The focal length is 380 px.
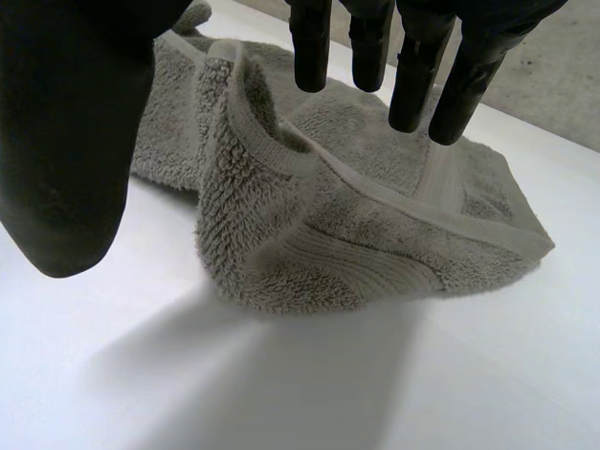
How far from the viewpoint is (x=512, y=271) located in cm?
23.2

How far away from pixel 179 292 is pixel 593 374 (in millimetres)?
205

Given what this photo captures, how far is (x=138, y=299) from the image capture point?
160 mm

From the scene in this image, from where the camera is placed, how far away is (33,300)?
0.492ft

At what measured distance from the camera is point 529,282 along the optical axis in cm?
23.6

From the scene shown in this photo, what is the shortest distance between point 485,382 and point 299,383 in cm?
8.7

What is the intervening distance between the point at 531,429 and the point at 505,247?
0.352 feet

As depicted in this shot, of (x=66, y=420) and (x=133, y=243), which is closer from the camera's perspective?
(x=66, y=420)

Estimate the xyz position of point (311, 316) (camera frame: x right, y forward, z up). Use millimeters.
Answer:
(5, 173, -42)

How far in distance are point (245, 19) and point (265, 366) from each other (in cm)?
73.7

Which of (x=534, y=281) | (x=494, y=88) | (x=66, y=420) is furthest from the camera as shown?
(x=494, y=88)

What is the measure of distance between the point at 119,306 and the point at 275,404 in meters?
0.07

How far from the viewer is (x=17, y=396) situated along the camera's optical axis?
0.12 meters

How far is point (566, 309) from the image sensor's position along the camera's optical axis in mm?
226

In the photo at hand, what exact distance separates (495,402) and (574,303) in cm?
11.5

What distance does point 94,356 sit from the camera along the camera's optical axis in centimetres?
13.9

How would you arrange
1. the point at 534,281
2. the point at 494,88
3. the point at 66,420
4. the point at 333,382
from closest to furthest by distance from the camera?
the point at 66,420 → the point at 333,382 → the point at 534,281 → the point at 494,88

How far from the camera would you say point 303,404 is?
0.14m

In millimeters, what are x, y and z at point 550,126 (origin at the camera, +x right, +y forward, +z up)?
(388, 583, 152)

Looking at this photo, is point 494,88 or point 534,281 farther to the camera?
point 494,88

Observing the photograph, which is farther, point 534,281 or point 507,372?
point 534,281

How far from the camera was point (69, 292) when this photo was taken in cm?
15.6

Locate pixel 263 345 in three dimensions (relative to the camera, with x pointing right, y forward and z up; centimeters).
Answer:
(-1.5, 15.8, -5.0)
